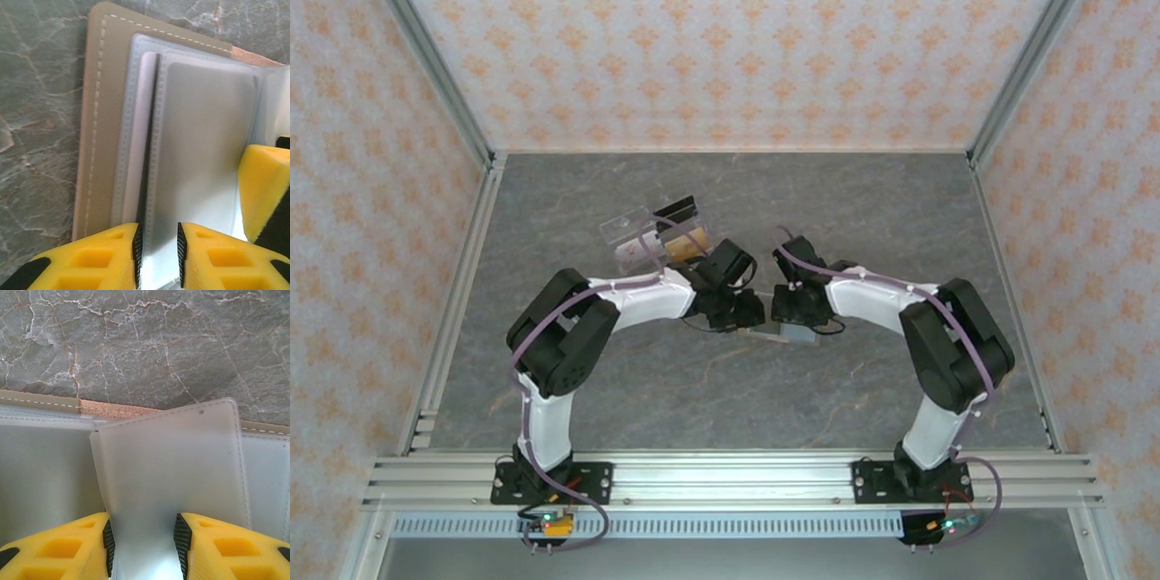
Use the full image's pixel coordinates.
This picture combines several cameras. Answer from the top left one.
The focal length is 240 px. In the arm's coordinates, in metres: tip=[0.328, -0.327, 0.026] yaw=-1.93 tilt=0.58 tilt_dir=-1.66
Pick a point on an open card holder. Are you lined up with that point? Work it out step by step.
Open card holder: at (96, 121)
Spot straight below the gripper: (156, 230)
Error right in the picture ≈ -0.018 m
Error up in the picture ≈ 0.046 m
Picture right, in the arm's axes = (cos(yaw), sin(yaw)) = (cos(-1.93), sin(-1.93)) = (-0.352, -0.936)
Picture up, in the arm's axes = (-sin(yaw), cos(yaw)) = (0.936, -0.352)
Move = error right · picture right + error up · picture up = -0.018 · (-0.352, -0.936) + 0.046 · (0.936, -0.352) = (0.049, 0.001) m
Goal = tip + move = (0.328, -0.327) + (0.049, 0.001) = (0.377, -0.326) m
Distance to move = √(0.049² + 0.001²) = 0.049 m
Lined up (within 0.02 m)? 0.049 ≥ 0.02, so no
